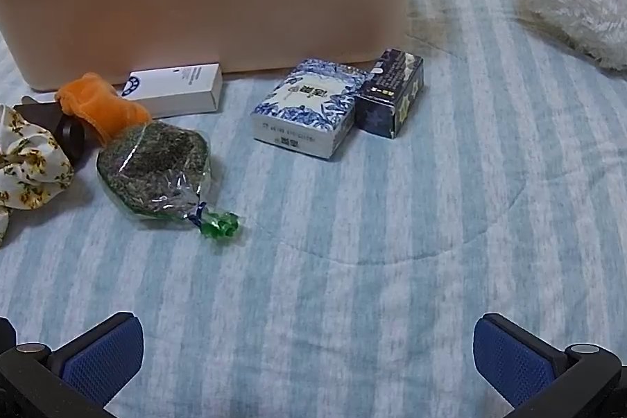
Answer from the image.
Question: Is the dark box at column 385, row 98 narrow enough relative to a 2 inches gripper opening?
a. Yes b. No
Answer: a.

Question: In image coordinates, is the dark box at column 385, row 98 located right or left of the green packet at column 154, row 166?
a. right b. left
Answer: a.

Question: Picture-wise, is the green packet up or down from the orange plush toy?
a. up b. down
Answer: b.

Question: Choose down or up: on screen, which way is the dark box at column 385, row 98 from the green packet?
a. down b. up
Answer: b.

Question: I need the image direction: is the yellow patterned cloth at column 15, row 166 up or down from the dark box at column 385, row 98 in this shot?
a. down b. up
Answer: a.

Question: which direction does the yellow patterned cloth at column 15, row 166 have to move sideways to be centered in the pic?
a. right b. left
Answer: a.

